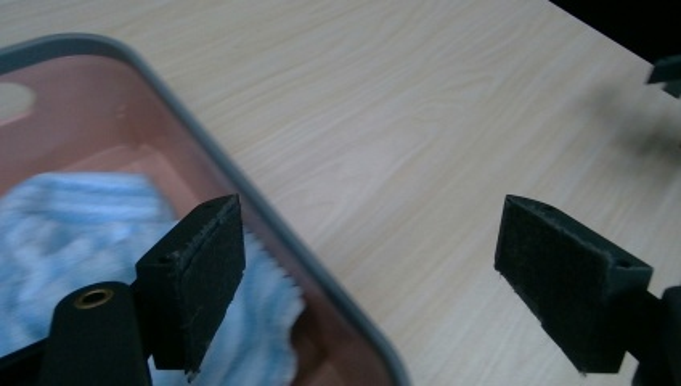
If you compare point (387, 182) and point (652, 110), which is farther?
point (652, 110)

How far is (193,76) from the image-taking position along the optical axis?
316mm

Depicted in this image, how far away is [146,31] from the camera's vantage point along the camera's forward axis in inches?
13.26

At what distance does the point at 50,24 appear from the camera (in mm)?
314

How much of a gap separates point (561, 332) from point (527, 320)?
0.665 ft

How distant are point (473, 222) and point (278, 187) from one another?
158 millimetres

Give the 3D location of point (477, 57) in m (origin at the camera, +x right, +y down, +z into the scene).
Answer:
(0.156, -0.155, 0.396)

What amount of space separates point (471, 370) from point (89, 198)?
26.3 centimetres

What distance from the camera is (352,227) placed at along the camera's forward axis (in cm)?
26.3

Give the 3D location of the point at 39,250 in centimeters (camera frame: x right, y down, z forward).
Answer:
(-16.8, 3.2, 19.3)

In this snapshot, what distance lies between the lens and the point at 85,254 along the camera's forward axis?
0.194 m

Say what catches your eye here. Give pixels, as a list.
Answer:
- crumpled blue-and-white striped cloth (87, 234)

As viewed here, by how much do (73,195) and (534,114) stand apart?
0.402 metres

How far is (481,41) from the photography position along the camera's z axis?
1.361 ft

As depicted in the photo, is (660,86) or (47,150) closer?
(47,150)

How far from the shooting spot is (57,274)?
0.187 meters

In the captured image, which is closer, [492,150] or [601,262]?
[601,262]

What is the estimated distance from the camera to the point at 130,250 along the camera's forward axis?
7.66 inches
